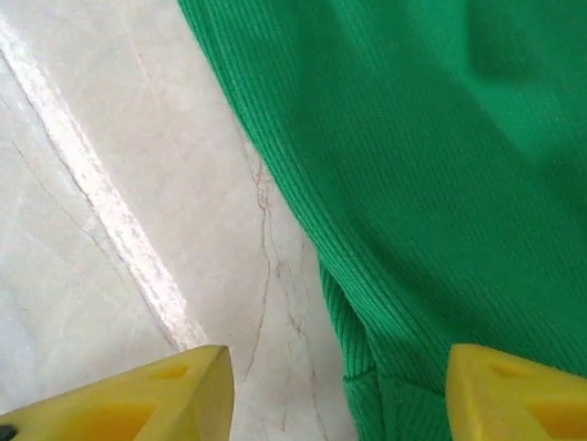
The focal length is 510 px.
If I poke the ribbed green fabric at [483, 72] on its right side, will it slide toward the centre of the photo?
Yes.

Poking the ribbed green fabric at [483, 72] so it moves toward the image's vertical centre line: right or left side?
Right.

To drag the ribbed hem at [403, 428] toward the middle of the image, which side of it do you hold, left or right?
Left.

